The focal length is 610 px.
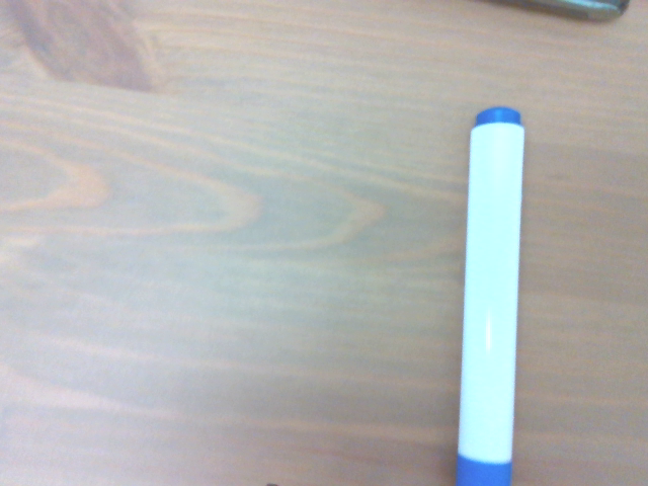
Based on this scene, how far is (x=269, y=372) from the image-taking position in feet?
0.594

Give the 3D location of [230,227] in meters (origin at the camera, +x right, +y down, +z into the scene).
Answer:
(-0.029, -0.003, 0.185)

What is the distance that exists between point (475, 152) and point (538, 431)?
85mm

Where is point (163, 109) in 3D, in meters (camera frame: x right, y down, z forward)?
(-0.049, -0.039, 0.187)

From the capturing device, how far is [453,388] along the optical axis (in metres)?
0.184

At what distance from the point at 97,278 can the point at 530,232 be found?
0.130m

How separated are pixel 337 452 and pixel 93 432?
70mm

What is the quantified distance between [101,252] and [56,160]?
3.1cm

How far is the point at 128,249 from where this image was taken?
0.182 m

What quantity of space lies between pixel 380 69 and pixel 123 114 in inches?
3.13

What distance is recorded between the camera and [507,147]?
0.579ft

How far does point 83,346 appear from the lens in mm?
179

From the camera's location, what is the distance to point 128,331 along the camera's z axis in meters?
0.180

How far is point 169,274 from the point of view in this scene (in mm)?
182

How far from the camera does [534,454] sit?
183mm

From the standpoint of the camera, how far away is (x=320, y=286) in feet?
0.605

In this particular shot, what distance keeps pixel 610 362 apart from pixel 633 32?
104mm

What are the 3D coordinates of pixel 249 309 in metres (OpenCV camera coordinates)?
(-0.023, 0.021, 0.183)
